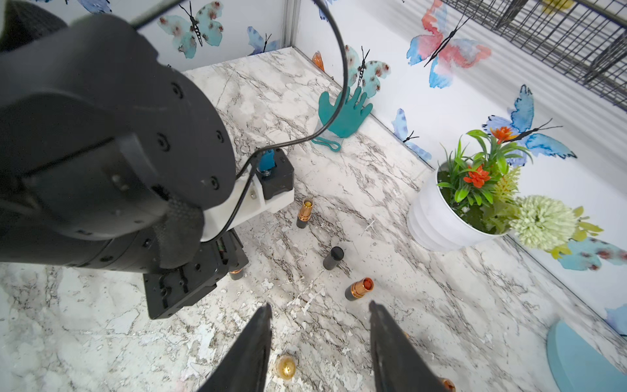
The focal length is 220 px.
Horizontal alignment with the white flower pot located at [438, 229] requires moving which way, left or right?
=> right
What's the forward offset of the white flower pot from the fingertips along the tool axis (cm)? Roughly is fine.
=> around 22 cm
